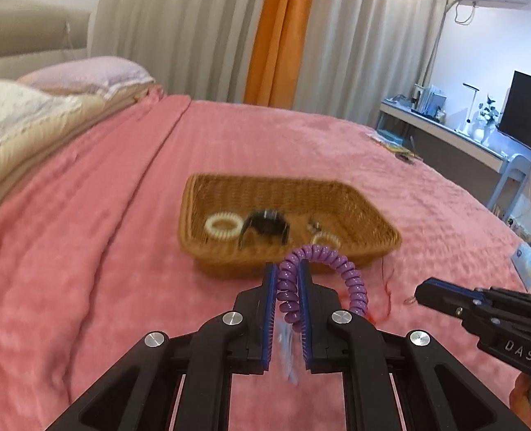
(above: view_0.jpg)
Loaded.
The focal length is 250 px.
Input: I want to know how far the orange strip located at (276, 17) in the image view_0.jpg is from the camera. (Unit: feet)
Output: 5.0
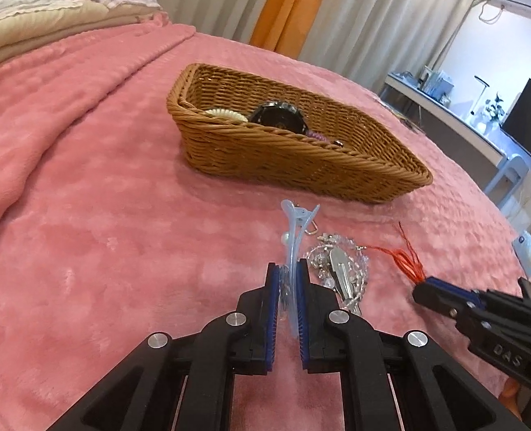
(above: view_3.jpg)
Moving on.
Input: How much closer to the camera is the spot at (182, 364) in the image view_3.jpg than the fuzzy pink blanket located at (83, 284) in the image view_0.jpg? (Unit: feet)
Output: 0.5
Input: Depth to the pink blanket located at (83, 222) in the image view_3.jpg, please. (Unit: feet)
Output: 0.4
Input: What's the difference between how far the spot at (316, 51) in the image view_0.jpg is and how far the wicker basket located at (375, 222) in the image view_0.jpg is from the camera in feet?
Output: 4.5
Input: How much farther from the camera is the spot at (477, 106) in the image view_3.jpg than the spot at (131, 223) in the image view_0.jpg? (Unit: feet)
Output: 3.5
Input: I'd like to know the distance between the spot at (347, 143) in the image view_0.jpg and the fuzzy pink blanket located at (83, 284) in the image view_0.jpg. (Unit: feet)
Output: 3.2
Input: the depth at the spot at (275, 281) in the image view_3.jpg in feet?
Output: 0.3
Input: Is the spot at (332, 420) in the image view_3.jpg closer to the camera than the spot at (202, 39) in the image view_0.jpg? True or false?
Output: True.
